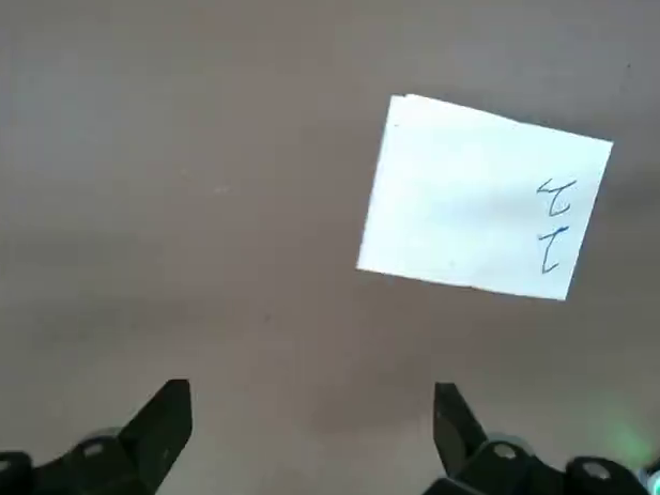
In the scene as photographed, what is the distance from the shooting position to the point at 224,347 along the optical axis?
0.54m

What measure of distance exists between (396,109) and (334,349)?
1.010 feet

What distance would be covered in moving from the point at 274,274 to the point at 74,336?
0.865 ft

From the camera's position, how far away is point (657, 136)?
0.50 meters

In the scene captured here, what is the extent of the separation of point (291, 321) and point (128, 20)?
1.261ft

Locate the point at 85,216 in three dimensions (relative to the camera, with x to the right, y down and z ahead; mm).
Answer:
(-287, -36, 487)

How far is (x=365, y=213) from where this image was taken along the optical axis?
0.51 metres

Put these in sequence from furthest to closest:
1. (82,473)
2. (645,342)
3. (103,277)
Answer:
1. (645,342)
2. (103,277)
3. (82,473)

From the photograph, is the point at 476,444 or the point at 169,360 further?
the point at 169,360

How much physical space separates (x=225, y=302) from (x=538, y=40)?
19.07 inches

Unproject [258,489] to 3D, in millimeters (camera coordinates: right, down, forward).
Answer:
(-103, 347, 589)

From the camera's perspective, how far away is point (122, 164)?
477 millimetres

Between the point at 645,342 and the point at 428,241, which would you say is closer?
the point at 428,241

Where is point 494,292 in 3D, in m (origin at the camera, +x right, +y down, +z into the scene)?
(0.215, 0.059, 0.537)

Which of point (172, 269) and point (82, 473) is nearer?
point (82, 473)

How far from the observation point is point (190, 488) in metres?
0.58

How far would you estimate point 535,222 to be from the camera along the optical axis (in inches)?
20.38

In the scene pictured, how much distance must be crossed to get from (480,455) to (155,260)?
47.8 centimetres

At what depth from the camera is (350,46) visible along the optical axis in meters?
0.46

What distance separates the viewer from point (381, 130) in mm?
485

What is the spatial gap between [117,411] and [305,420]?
25.0cm

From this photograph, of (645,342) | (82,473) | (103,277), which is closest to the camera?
(82,473)

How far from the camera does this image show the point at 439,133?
48.5cm
